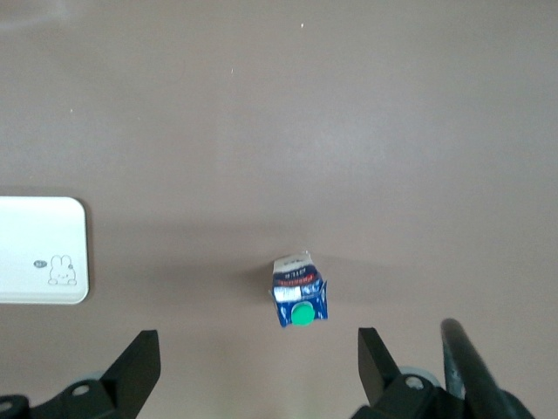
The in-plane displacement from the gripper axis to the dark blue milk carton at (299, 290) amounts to 0.040 m to the right and 0.093 m down.
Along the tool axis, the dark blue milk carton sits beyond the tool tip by 0.319 m.
